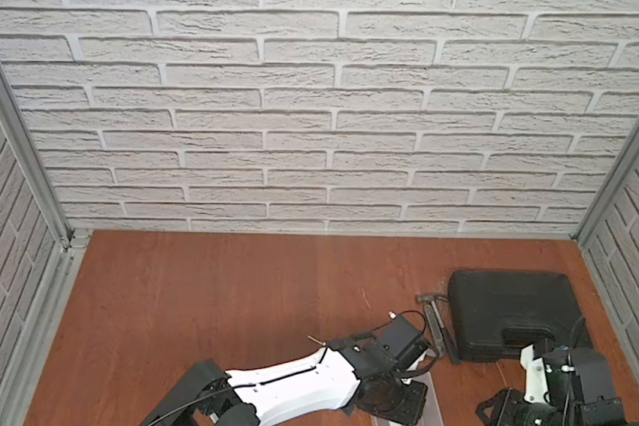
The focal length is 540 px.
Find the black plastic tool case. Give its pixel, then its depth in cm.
(485, 305), 105.2 cm
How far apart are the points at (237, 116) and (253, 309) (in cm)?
37.9
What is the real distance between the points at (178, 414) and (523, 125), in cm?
87.9
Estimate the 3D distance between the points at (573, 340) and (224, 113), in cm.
77.0
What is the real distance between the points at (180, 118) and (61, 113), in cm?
22.4
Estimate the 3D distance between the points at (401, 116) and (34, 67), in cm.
67.3
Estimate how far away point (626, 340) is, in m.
1.113
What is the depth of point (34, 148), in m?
1.083
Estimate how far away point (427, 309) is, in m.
1.095
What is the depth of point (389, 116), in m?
1.041
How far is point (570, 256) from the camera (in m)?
1.214
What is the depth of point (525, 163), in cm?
112.6
